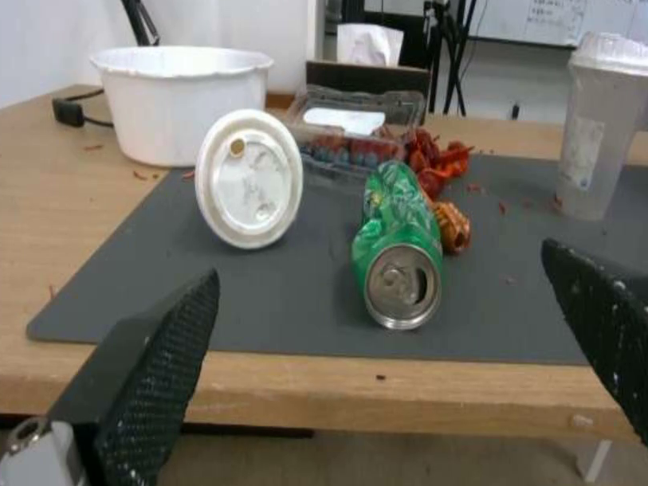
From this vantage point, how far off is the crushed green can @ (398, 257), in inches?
10.2 inches
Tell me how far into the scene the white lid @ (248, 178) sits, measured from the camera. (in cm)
32.9 centimeters
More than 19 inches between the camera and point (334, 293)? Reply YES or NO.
NO
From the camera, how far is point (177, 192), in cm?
44.7 centimeters
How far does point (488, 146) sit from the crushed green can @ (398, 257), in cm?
47.1 centimeters
